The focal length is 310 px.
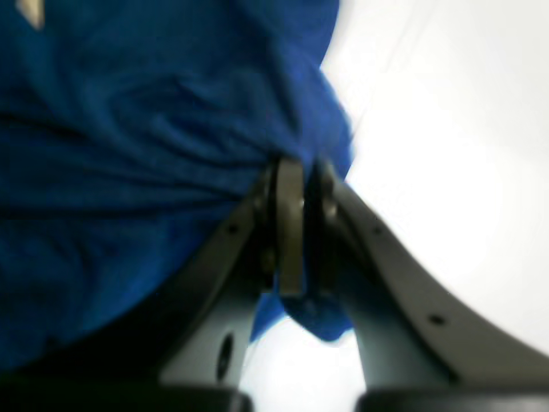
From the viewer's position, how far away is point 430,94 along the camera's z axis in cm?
18.3

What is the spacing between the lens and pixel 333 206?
0.299 feet

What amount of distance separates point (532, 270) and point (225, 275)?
24.3 cm

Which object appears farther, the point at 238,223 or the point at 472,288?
the point at 472,288

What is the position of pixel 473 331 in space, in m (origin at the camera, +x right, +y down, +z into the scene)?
(0.034, 0.021, 0.050)

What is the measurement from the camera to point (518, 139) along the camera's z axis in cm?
19.0

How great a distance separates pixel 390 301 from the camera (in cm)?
5.9

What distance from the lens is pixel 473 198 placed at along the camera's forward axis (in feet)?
0.65

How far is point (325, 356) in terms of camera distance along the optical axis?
0.21 m

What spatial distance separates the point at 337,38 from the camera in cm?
17.6

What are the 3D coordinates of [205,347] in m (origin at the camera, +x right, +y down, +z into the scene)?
(-0.013, 0.026, 0.059)

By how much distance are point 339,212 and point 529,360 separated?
2.12 inches

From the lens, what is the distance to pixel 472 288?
0.21 m

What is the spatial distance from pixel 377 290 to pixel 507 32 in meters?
0.20

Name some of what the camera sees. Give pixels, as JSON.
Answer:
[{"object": "blue t-shirt", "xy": [108, 143]}]

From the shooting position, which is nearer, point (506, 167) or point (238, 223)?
point (238, 223)

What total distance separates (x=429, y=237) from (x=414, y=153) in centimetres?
5.8
